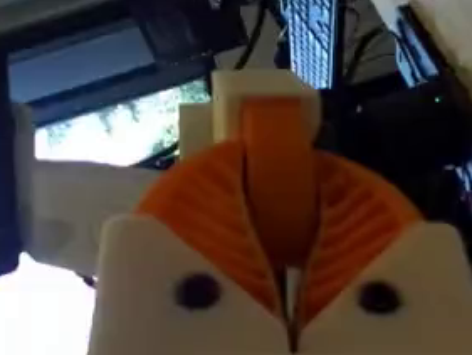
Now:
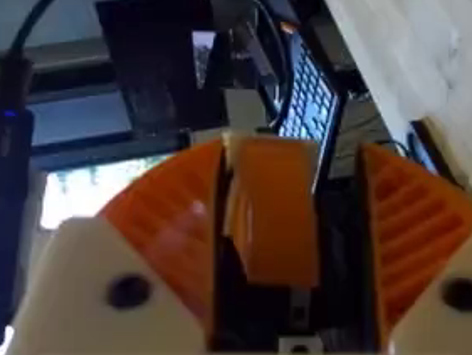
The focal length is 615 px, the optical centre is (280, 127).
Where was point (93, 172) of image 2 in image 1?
[132, 109]
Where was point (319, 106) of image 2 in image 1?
[321, 8]
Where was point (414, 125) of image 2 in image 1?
[402, 10]
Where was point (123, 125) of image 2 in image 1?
[146, 58]
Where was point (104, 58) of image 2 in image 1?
out of view
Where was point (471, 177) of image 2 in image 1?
[459, 52]
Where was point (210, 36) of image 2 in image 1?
out of view
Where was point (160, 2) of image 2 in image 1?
out of view
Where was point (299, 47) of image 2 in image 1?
out of view
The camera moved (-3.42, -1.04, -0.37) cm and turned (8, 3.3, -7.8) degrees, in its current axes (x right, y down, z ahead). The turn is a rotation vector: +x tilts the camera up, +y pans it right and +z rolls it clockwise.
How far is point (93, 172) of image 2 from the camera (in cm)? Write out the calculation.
Same point in image 1: (132, 109)
Lens distortion: small
Corrected for the turn = (132, 109) rotated by (-8, -3.3, 7.8) degrees = (91, 172)
Shift in x = 91 - 93 = -2 px, too small to triangulate
Depth by eye ~ 352.2 cm
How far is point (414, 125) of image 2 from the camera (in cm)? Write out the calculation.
Same point in image 1: (402, 10)
Lens distortion: small
Corrected for the turn = (402, 10) rotated by (-8, -3.3, 7.8) degrees = (373, 112)
Shift in x = 373 - 414 = -41 px
Pixels from centre = 373 - 280 = 93 px
Depth = (focal length * move right - pixels from centre * move ahead) / shift = (615 * (-3.42) - 93 * (-0.37)) / (-41) = (-2103.3 - (-34.41)) / (-41) = -2068.89 / (-41) = 50.5 cm
